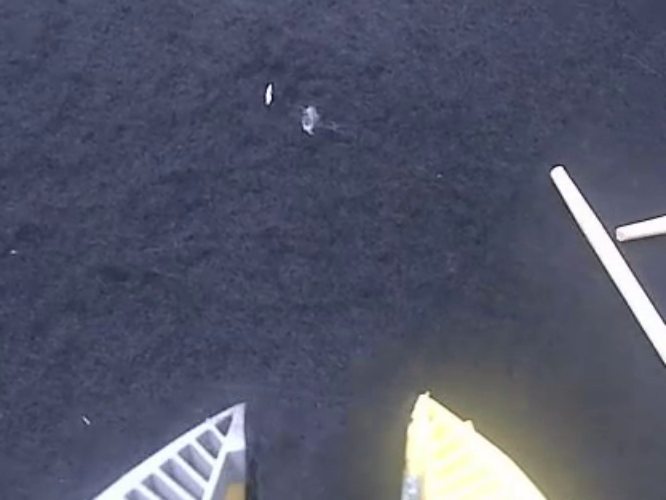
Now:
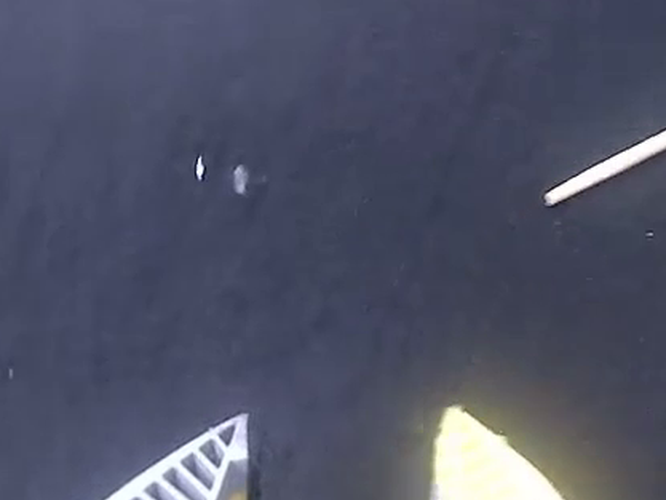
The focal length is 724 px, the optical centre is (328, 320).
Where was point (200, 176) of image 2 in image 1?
[268, 101]
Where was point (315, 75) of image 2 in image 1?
[409, 35]
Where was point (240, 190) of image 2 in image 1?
[306, 129]
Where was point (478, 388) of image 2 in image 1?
[512, 410]
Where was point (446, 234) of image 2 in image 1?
[511, 240]
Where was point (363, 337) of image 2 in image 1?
[404, 324]
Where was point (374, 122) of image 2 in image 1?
[460, 102]
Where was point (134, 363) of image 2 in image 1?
[153, 283]
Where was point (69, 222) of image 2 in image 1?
[113, 111]
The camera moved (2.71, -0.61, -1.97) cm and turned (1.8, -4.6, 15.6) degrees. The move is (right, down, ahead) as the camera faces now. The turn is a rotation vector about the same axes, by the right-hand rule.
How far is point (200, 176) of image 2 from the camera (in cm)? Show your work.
In image 1: (268, 101)
Lens distortion: small
With the camera's turn undone = (268, 101) rotated by (-1.8, 4.6, -15.6) degrees = (273, 143)
Shift in x = 273 − 200 = 73 px
Pixels from centre = 273 − 328 = -55 px
Depth = (focal length × move right − pixels from centre × move ahead) ÷ shift = (724 × 2.71 − (-55) × (-1.97)) ÷ 73 = (1962.04 − 108.35) ÷ 73 = 1853.69 ÷ 73 = 25.4 cm
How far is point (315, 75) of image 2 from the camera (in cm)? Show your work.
In image 1: (409, 35)
Lens distortion: small
With the camera's turn undone = (409, 35) rotated by (-1.8, 4.6, -15.6) degrees = (390, 40)
Shift in x = 390 − 315 = 75 px
Pixels from centre = 390 − 328 = 62 px
Depth = (focal length × move right − pixels from centre × move ahead) ÷ shift = (724 × 2.71 − 62 × (-1.97)) ÷ 75 = (1962.04 − (-122.14)) ÷ 75 = 2084.18 ÷ 75 = 27.8 cm
